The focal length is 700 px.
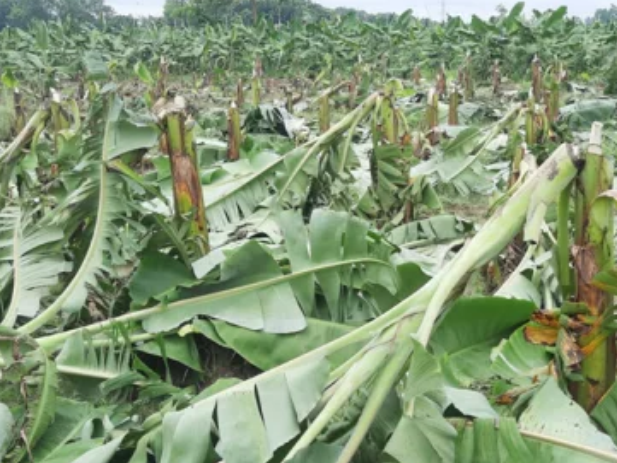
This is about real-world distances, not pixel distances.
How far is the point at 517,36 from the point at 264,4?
119ft

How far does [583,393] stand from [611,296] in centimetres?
37

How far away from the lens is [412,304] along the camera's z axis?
210 centimetres

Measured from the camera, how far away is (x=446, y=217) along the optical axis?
460 cm

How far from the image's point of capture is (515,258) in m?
4.00

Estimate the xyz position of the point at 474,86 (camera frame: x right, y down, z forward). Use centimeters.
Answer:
(359, -313, 1507)

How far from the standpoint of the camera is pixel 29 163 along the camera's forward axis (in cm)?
576

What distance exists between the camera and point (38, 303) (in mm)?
3214

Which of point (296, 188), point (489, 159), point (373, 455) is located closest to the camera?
point (373, 455)

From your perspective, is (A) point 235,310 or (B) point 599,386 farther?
(A) point 235,310

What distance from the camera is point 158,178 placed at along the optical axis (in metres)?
4.82

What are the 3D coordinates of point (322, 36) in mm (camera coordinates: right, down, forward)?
(433, -5802, 21158)

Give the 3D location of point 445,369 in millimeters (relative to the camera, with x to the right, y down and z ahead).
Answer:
(470, 475, 2343)

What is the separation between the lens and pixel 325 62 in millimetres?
19141

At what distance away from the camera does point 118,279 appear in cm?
361

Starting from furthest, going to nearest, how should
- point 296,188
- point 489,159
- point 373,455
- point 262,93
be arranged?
point 262,93 → point 489,159 → point 296,188 → point 373,455

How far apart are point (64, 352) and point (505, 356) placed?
1.74 m

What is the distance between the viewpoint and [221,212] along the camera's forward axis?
4.39m

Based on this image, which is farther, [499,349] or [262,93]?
[262,93]

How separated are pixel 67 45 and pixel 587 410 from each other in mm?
21115

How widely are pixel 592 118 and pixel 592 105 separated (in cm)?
23

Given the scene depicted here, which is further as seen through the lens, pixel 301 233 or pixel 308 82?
pixel 308 82

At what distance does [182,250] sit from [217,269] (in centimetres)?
19
